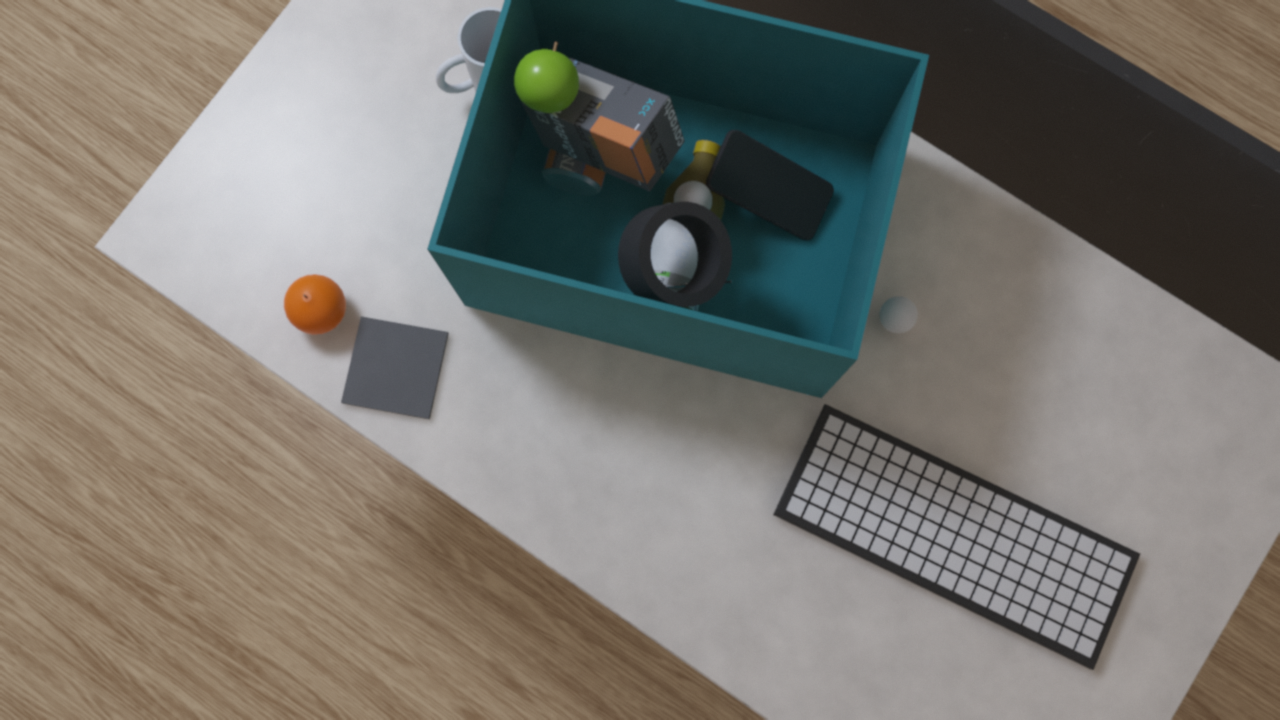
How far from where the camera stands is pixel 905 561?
120.3 cm

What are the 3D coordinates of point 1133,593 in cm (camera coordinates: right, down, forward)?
(51.2, 24.2, 120.8)

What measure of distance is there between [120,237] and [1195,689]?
1753 mm

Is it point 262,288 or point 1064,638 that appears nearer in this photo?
point 1064,638

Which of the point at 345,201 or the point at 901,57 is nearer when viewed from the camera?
the point at 901,57

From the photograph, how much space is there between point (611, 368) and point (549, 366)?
2.64 inches

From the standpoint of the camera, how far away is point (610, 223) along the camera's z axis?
1.285 metres

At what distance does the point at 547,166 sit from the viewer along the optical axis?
1.243m

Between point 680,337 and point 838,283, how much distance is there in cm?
23.0

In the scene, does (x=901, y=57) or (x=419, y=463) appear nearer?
(x=901, y=57)

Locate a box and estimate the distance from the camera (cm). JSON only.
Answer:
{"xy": [613, 127], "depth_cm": 112.2}

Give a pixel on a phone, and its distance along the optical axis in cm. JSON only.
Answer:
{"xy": [769, 185], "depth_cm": 124.4}

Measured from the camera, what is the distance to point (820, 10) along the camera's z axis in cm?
140.3

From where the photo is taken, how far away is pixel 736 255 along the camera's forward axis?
4.191 feet

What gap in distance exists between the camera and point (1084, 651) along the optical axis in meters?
1.181

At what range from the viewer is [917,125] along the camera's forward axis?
4.942 feet

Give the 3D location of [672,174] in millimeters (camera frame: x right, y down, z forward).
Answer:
(36, -207, 1295)

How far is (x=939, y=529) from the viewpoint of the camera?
1209 mm

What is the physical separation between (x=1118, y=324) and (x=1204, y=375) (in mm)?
104
